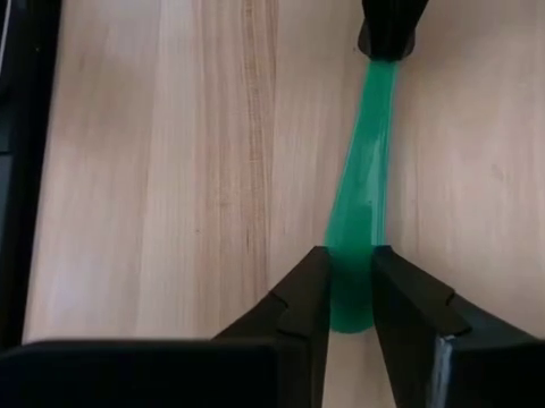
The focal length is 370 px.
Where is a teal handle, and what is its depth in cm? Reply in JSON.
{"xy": [357, 230], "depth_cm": 10.7}
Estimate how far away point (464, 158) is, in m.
0.11
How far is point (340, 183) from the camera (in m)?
0.11
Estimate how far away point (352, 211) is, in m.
0.11
